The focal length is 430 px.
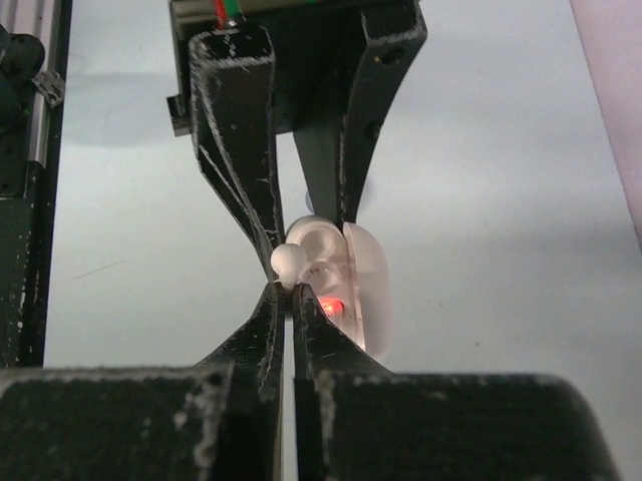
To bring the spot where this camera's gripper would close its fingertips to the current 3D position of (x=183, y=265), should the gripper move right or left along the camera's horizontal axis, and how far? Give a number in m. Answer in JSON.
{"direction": "left", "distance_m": 0.136}

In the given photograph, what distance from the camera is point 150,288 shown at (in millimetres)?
436

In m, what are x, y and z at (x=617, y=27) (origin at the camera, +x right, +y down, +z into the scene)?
(0.401, -0.290, 0.610)

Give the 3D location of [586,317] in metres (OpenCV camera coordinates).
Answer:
(0.316, 0.092, 0.534)

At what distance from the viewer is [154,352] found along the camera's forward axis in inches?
16.56

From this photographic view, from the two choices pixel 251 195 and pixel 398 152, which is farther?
pixel 398 152

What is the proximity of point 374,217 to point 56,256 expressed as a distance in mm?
347

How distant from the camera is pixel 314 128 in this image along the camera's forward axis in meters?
0.188

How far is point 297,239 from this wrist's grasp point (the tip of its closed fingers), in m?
0.033

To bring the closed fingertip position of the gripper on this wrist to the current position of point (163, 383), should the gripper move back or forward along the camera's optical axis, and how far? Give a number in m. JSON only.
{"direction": "back", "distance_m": 0.116}

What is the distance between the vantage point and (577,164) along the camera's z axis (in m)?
0.594

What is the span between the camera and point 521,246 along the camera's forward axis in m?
0.541

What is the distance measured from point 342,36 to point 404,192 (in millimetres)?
397

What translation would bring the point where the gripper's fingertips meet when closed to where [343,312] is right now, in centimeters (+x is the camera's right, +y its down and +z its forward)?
(2.0, 1.2, 3.2)

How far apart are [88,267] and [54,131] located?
17.0 cm

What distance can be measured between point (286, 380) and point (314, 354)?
17 millimetres

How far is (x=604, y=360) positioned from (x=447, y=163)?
0.294m

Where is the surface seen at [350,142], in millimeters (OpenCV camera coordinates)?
(11, -37, 163)

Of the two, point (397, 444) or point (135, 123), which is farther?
point (135, 123)

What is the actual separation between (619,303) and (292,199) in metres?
0.420

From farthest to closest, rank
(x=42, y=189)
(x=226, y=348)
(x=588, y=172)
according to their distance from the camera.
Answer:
(x=588, y=172), (x=42, y=189), (x=226, y=348)

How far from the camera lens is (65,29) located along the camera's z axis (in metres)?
0.494

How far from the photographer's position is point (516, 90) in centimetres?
60.8

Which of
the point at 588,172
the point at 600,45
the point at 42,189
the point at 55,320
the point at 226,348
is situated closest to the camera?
the point at 226,348

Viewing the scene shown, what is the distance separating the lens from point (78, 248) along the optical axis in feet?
1.414

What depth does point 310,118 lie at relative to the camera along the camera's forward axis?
0.191 meters
